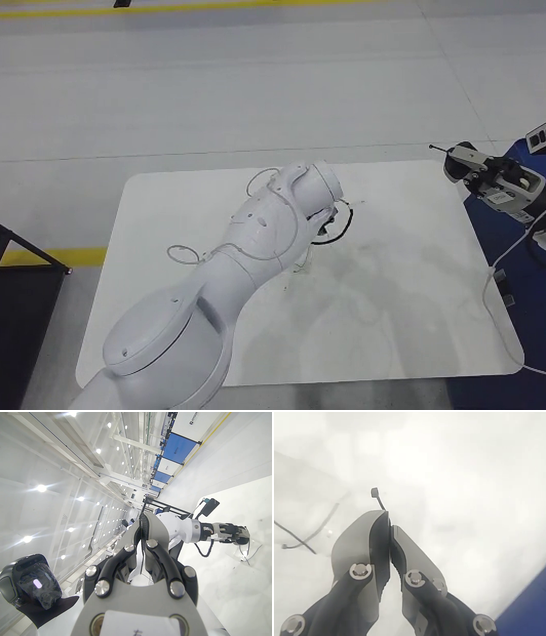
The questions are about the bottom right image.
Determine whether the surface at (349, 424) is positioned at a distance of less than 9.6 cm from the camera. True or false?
false
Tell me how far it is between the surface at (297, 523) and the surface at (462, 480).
approximately 193 mm
